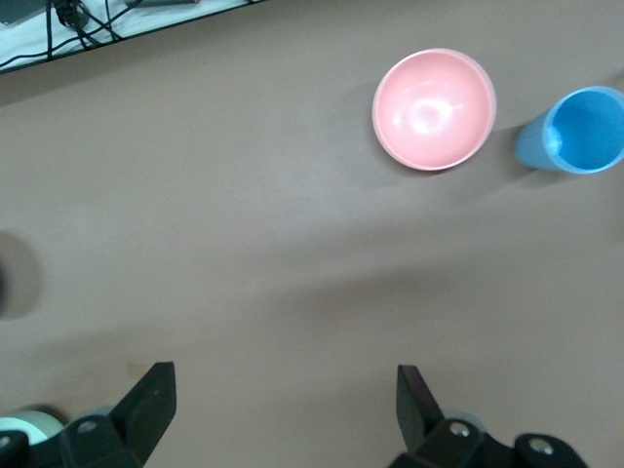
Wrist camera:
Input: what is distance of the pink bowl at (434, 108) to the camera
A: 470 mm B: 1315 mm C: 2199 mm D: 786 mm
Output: A: 470 mm
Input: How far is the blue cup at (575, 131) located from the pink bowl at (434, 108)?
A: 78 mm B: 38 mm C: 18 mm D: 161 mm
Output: D: 161 mm
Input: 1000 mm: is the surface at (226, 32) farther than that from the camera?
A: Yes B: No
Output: B: No
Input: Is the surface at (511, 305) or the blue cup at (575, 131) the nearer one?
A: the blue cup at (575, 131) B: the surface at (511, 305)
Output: A: the blue cup at (575, 131)
